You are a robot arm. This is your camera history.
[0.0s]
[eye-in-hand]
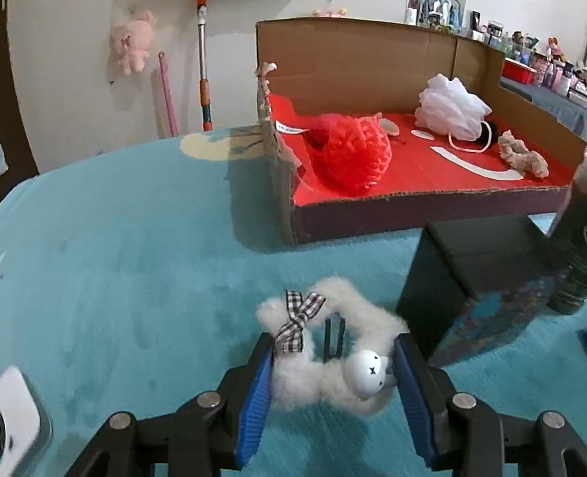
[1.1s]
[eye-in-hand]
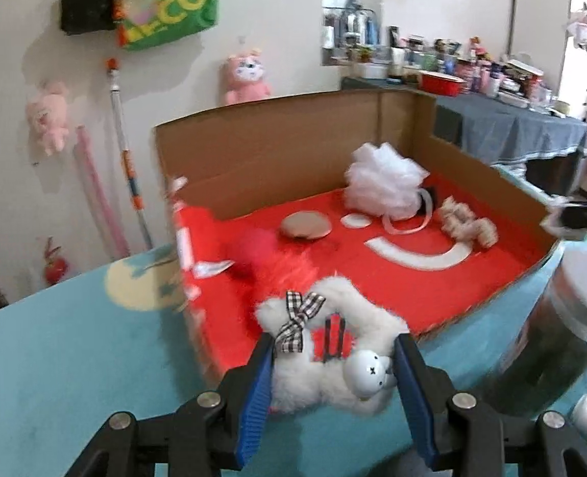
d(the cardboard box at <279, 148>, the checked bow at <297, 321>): 29 centimetres
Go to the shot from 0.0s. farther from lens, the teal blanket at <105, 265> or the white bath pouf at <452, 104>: the white bath pouf
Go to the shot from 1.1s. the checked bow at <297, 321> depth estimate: 12 centimetres
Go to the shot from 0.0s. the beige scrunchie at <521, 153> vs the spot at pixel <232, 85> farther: the spot at pixel <232, 85>
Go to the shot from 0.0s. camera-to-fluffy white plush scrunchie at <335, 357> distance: 11 centimetres
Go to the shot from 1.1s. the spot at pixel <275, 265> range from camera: 24 centimetres
